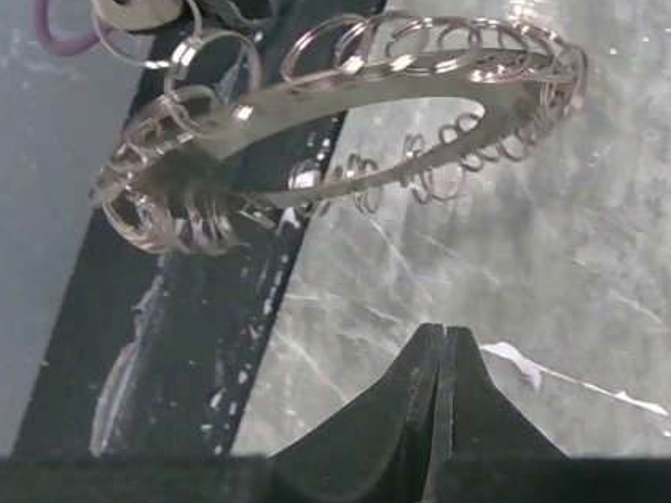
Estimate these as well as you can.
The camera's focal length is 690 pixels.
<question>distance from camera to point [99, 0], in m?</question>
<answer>0.127 meters</answer>
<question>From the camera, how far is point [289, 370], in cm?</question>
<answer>35.3 centimeters</answer>
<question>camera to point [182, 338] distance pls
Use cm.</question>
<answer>37.7 centimeters</answer>
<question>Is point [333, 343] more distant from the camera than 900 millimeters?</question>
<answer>No</answer>
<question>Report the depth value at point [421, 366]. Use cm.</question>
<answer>11.5 centimeters</answer>
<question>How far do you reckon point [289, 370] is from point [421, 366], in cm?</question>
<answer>24.5 centimeters</answer>
